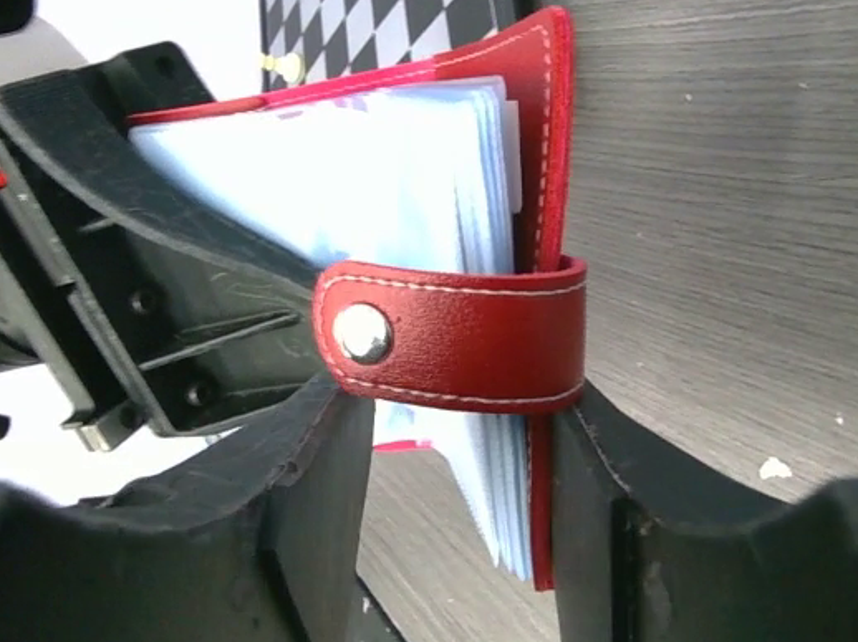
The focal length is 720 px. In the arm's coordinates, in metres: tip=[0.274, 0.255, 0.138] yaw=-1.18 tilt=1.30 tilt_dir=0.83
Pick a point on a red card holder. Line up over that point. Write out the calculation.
Red card holder: pixel (486, 353)
Spot straight below the gripper: (801, 383)
Gap right in the picture: about 0.043 m, after correcting for the viewing angle (in raw pixels, the point is left of the landing spot)
Gap up in the picture: about -0.001 m
Picture right, in the arm's axes = (cos(yaw), sin(yaw)) = (cos(-1.18), sin(-1.18)) = (0.381, -0.925)
Picture up, in the arm's axes = (-sin(yaw), cos(yaw)) = (0.925, 0.381)
Move = gap right * picture right + gap up * picture up = 0.043 * (0.381, -0.925) + (-0.001) * (0.925, 0.381) = (0.015, -0.040) m
Target = tip + move = (0.274, 0.255) + (0.015, -0.040) = (0.289, 0.215) m
Distance to move = sqrt(0.015^2 + (-0.040)^2) = 0.043 m
Lined up before the move (within 0.02 m)? 0.043 >= 0.02, so no
